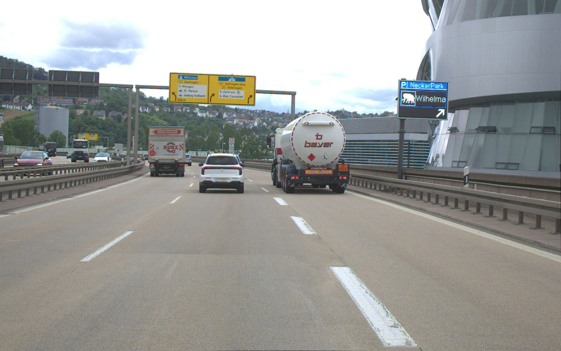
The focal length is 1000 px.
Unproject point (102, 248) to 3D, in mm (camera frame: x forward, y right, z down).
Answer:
(16258, -2867, 1229)

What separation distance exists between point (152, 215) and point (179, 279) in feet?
41.7

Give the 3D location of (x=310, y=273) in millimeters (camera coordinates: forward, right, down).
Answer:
(13116, 419, 1324)

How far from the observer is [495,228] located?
21333 millimetres

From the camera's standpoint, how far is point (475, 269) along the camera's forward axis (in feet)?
45.3

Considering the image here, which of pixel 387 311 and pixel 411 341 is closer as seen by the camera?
pixel 411 341

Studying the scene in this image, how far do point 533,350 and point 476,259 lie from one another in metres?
7.18

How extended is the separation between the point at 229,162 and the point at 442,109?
30.0 feet

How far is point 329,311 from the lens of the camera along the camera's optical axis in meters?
9.88

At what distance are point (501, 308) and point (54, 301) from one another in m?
4.62

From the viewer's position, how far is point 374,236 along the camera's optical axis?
19285mm

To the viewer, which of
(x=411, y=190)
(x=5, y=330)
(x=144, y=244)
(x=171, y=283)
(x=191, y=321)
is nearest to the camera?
(x=5, y=330)

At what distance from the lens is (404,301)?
35.1 feet

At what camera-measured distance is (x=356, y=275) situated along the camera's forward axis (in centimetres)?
1308

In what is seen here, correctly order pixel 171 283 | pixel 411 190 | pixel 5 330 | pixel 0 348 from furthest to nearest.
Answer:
1. pixel 411 190
2. pixel 171 283
3. pixel 5 330
4. pixel 0 348

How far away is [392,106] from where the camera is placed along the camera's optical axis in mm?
41873

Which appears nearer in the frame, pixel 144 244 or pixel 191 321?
pixel 191 321

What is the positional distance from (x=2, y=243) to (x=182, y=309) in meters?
7.67

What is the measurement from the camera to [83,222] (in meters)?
22.2

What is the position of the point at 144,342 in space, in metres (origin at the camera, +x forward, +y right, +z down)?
(8.24, -1.11, 1.39)

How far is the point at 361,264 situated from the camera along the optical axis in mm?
14327

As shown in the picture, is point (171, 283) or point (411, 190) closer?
point (171, 283)

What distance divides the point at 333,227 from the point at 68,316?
41.0ft
